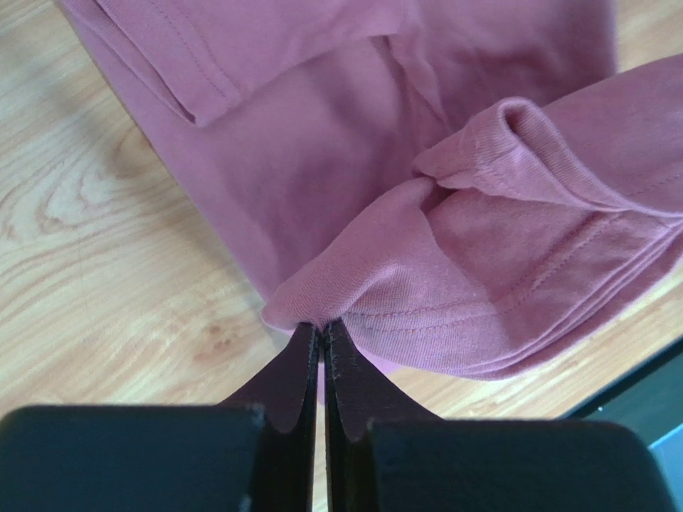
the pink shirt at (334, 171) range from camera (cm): 21.5
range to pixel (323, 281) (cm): 13.7
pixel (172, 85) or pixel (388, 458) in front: pixel (388, 458)
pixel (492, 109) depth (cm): 14.6
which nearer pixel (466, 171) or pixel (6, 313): pixel (466, 171)
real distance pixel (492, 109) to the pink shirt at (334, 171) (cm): 8.6
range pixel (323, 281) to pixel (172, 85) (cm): 9.7
